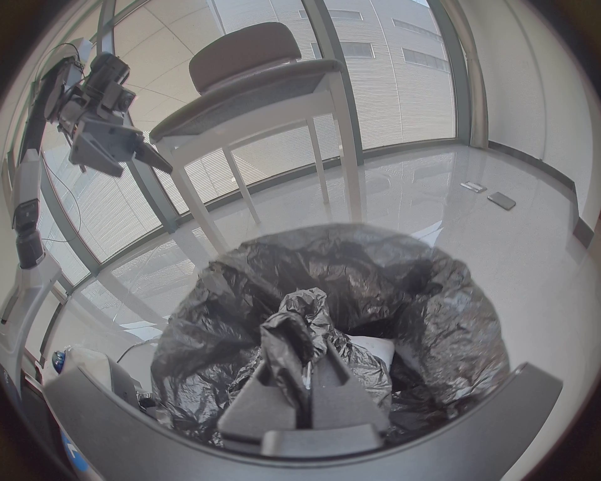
depth from camera for the point at (187, 151)
Answer in cm.
23 centimeters from the camera.
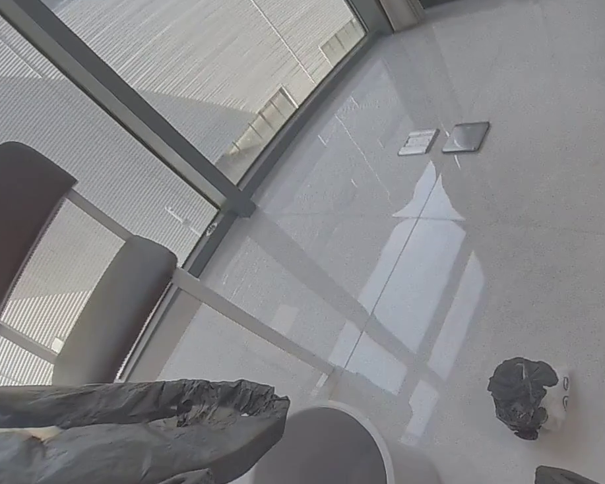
depth from camera for the point at (309, 174)
Answer in cm.
135 centimeters from the camera.
